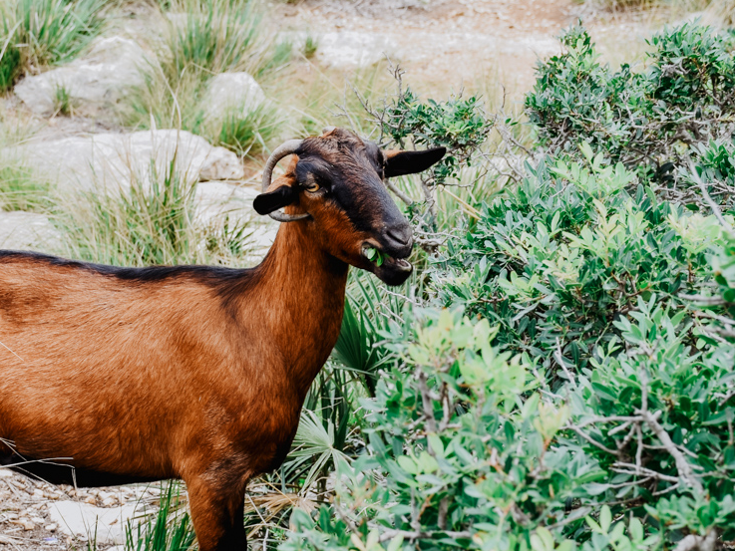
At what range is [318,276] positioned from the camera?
3.10 m

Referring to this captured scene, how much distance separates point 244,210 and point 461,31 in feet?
17.1

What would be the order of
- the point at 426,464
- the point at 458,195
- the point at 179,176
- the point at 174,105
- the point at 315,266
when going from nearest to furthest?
the point at 426,464 → the point at 315,266 → the point at 458,195 → the point at 179,176 → the point at 174,105

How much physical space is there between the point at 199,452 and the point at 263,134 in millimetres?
4676

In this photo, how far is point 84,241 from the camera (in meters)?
5.71

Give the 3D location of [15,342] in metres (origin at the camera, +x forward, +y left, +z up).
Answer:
(3.32, 1.19, -0.22)

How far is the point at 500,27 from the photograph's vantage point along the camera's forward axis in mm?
10683

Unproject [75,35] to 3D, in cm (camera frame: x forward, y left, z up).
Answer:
(898, 262, 214)

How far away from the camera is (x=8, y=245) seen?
6064 mm

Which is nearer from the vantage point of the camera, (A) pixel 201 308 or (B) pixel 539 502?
(B) pixel 539 502

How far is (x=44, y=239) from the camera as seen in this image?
19.9 feet

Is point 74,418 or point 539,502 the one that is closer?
point 539,502

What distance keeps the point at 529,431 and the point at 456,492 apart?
21cm

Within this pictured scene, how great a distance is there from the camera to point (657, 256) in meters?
2.61

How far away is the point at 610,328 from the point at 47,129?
259 inches

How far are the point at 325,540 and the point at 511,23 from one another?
31.4 ft

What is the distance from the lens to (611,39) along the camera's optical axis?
931 centimetres

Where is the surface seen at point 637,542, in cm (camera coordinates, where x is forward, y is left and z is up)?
(165, -44, -44)

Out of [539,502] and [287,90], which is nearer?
[539,502]

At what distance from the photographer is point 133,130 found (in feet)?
26.5

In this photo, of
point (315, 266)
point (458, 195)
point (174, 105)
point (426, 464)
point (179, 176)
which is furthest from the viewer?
point (174, 105)

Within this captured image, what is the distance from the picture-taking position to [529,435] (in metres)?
1.86

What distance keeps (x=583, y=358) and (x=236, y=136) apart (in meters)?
5.13
